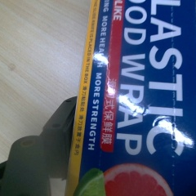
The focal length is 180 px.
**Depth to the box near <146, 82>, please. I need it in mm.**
60 mm.

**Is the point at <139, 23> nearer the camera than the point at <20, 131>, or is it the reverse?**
The point at <139, 23>.

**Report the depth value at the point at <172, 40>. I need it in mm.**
63 mm.

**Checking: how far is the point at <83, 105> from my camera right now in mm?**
62 mm.

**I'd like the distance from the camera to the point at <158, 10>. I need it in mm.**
66 mm.

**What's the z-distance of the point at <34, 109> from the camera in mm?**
133 mm.

